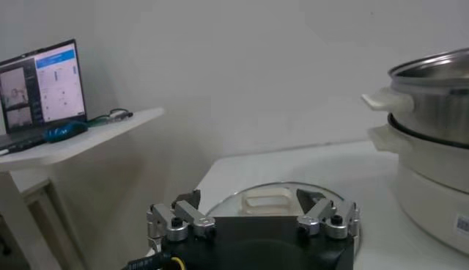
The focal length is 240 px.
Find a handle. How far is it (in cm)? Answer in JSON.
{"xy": [388, 100], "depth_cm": 30.4}
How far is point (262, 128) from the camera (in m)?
0.738
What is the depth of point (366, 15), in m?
0.583
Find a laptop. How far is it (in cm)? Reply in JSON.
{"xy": [41, 90], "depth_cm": 78.1}
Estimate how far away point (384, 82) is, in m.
0.621
